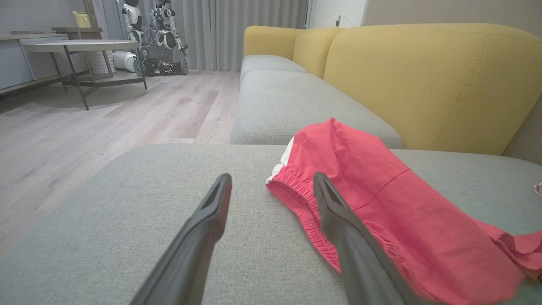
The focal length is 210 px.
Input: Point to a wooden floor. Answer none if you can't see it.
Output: (84, 127)
